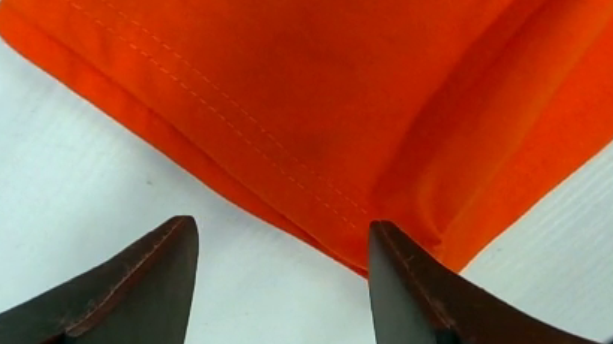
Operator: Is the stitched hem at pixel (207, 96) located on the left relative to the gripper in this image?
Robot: Yes.
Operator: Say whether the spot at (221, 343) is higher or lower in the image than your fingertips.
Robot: Lower.
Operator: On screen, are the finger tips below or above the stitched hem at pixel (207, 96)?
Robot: Below.
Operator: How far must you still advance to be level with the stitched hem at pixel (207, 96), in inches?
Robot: 2.1 in.
